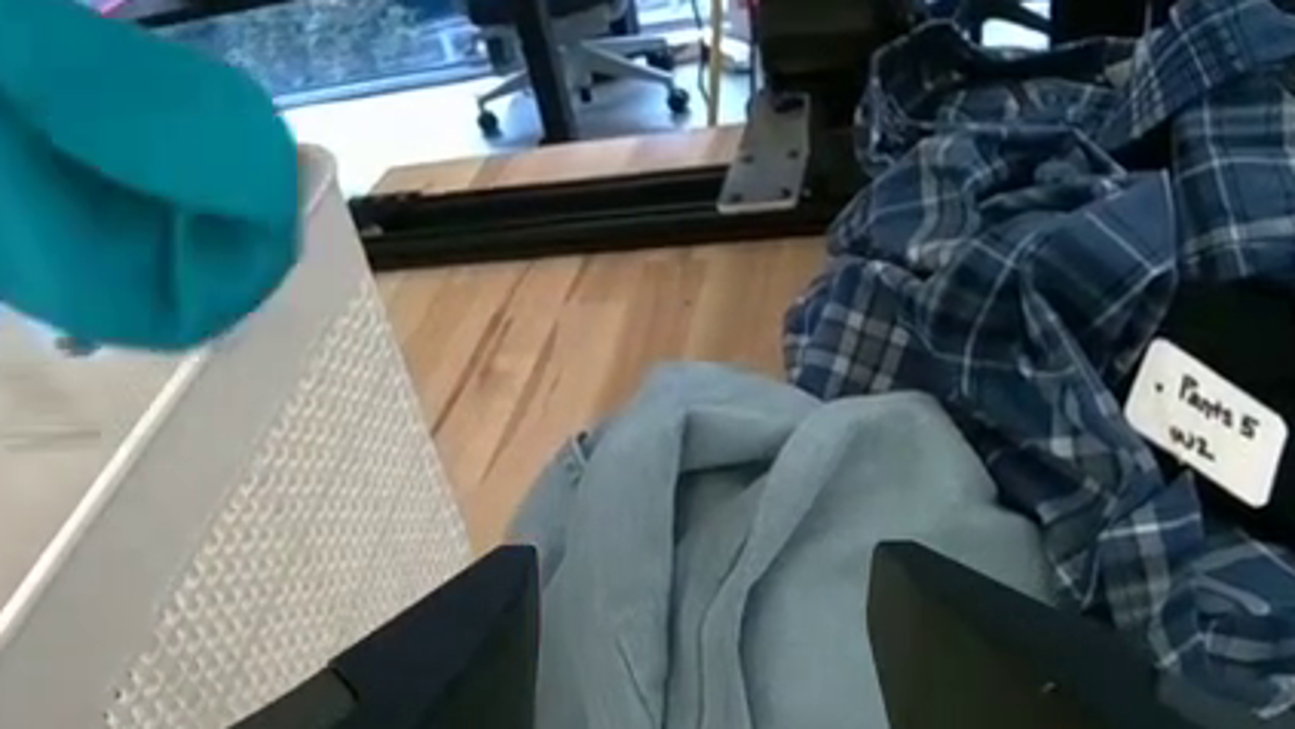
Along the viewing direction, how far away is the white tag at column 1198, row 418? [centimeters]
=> 30.4cm
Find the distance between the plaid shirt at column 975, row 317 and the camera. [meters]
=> 0.312m
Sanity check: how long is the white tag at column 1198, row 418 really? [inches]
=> 2.1in
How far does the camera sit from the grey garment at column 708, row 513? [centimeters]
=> 30.6cm
